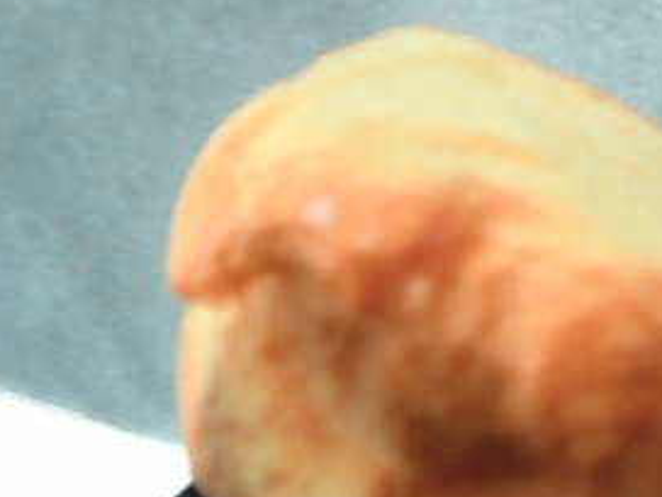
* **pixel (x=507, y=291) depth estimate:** 74 millimetres
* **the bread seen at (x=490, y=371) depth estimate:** 73 millimetres
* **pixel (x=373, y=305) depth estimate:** 76 millimetres
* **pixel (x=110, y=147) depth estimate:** 305 millimetres
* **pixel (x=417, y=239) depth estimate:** 76 millimetres
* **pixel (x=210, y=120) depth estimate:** 291 millimetres
